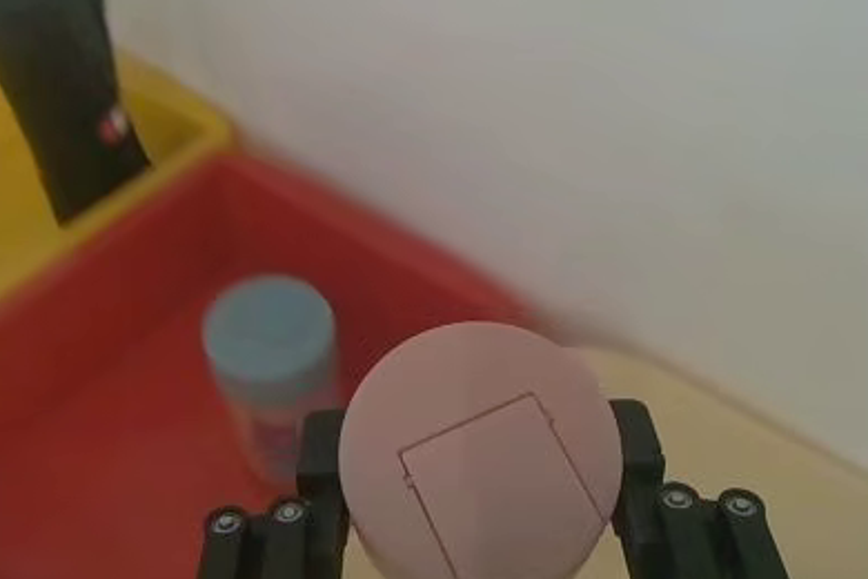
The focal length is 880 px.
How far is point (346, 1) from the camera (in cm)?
34.3
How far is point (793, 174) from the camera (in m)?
0.257
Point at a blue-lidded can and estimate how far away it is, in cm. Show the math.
Pixel: (268, 332)
Opposite edges: (231, 400), (335, 354)
Apparent size = √((335 - 231)² + (400 - 354)²) = 114 px
Actual size ≈ 4.2 cm
Depth = focal length · actual size / apparent size = 880 · 4.2 / 114 = 32.4 cm
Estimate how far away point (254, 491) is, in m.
0.367
